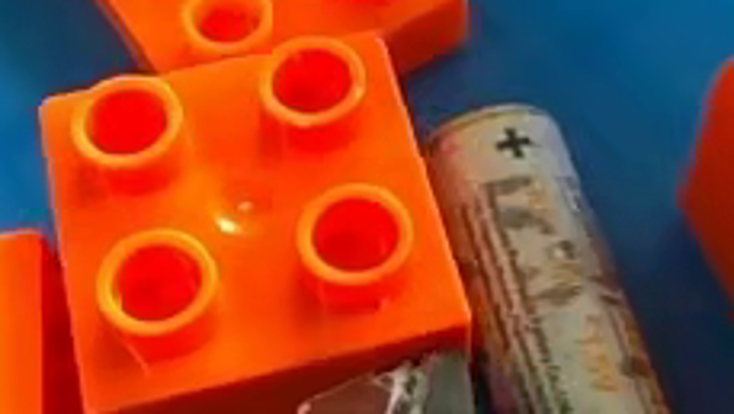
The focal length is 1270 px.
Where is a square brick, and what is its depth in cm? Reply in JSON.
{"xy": [248, 232], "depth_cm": 10.1}
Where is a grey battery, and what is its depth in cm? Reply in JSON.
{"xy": [565, 367], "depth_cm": 10.2}
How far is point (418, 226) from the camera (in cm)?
10.1
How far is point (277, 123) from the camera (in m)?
0.102
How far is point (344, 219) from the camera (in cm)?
10.1
